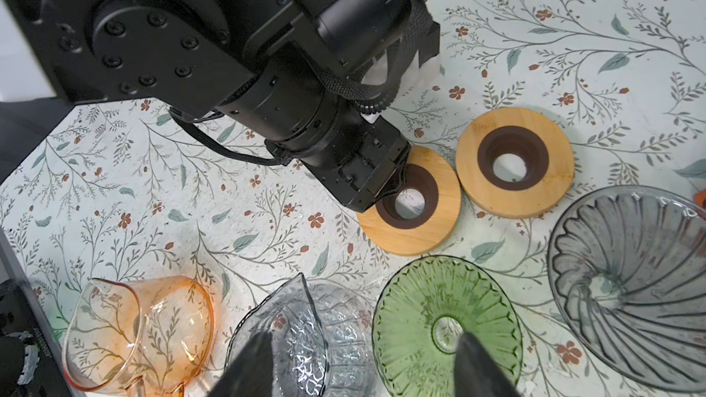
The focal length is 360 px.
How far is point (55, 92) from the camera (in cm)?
13.7
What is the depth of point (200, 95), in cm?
15.8
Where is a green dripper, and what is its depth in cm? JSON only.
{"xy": [418, 295], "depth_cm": 27.2}
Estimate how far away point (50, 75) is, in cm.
13.1
